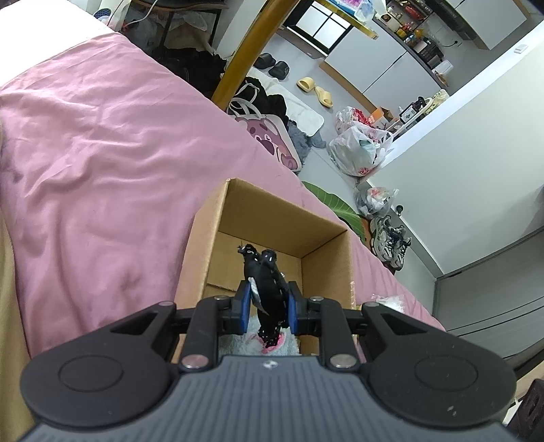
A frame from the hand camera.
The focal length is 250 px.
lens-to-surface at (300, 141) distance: 123 centimeters
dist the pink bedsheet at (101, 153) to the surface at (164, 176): 9 centimeters
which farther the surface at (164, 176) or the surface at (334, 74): the surface at (334, 74)
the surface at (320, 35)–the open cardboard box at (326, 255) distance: 282 centimeters
